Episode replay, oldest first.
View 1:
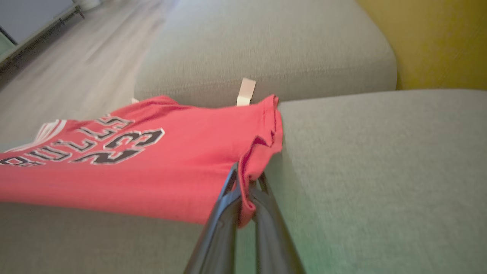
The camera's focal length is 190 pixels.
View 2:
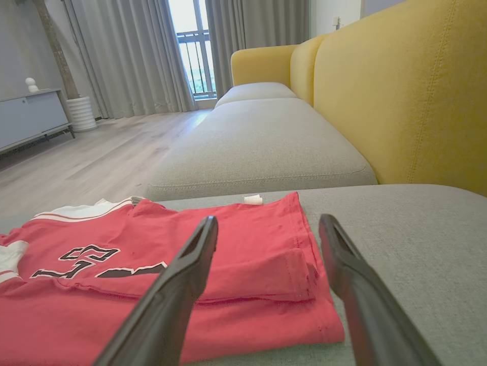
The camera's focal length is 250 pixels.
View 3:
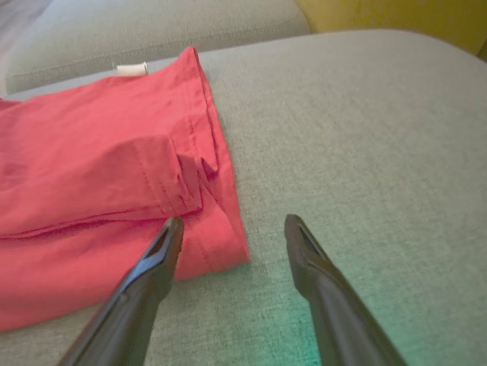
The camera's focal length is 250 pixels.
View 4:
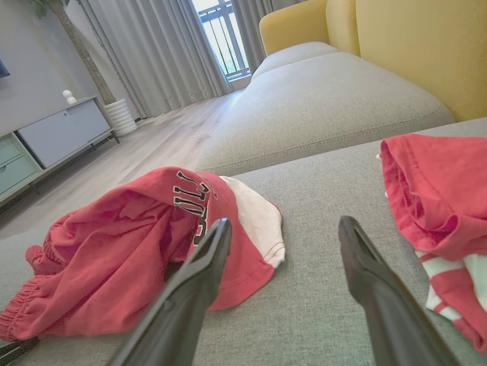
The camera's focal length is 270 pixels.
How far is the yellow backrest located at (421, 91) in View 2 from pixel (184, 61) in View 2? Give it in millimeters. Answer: 3661mm
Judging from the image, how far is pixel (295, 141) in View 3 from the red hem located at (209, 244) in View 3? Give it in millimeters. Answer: 99mm
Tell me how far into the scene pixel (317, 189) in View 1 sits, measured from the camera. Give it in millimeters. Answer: 162mm
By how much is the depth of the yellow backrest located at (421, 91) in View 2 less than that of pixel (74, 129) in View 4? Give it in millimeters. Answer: 2141mm
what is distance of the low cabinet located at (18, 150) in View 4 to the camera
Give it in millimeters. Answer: 2103mm
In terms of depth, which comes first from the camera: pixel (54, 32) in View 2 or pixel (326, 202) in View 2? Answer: pixel (326, 202) in View 2
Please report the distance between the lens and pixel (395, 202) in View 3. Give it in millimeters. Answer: 142mm
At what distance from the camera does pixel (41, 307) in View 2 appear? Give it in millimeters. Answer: 218mm
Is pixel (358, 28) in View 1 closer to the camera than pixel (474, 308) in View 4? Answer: no
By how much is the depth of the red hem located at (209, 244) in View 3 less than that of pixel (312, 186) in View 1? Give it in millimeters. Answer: 56mm
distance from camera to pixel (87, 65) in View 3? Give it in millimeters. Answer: 397mm
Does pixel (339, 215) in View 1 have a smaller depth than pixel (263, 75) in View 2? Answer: yes
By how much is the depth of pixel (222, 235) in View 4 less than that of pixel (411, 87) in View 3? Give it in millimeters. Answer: 120mm
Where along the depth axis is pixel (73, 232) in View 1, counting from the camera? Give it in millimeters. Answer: 170mm
